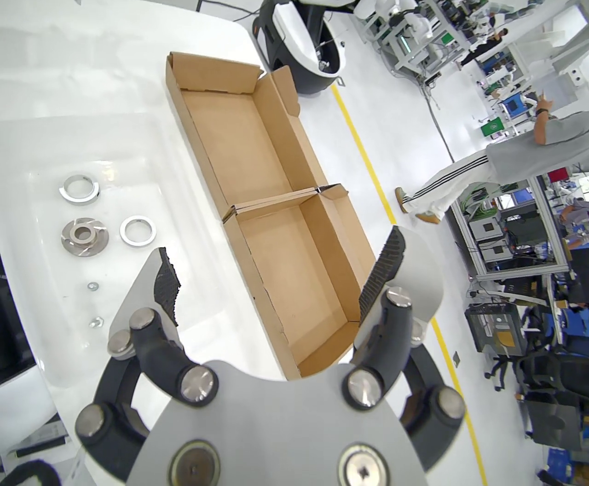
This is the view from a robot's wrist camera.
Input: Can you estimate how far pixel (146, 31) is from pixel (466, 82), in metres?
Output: Approx. 7.02 meters.
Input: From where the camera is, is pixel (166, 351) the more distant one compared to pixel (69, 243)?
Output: No.
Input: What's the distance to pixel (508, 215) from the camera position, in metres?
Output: Approx. 2.33 meters.
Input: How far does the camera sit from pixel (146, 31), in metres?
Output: Approx. 0.45 meters.
